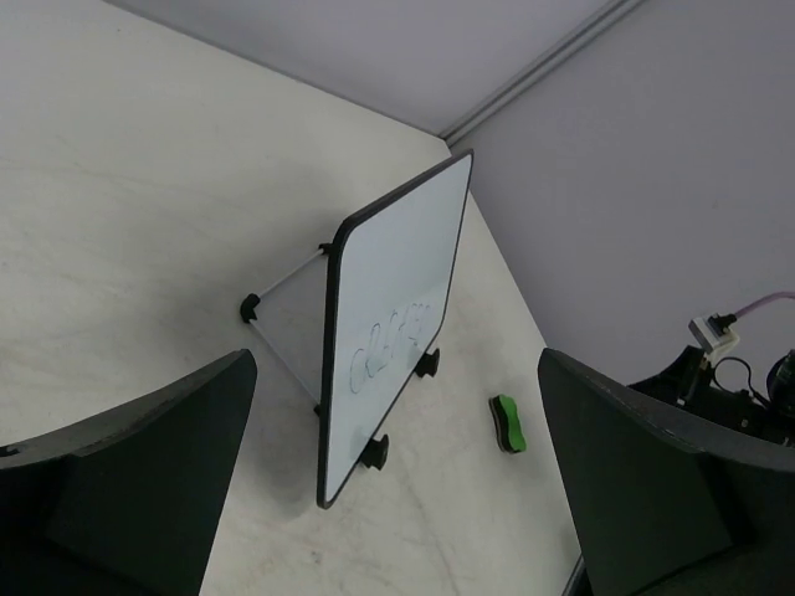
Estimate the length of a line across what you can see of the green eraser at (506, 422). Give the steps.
Real size ≈ 7.2 cm
Endpoints: (500, 395), (514, 452)
Size in the image = √((514 − 500)² + (452 − 395)²) = 59 px
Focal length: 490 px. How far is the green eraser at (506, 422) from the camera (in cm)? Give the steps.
Distance from the camera = focal length × real size ÷ size in the image = 490 × 7.2 ÷ 59 = 59.8 cm
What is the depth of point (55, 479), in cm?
6.5
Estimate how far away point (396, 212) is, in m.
0.313
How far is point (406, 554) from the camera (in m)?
0.411
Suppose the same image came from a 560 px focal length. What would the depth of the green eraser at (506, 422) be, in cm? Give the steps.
Distance from the camera = focal length × real size ÷ size in the image = 560 × 7.2 ÷ 59 = 68.3 cm
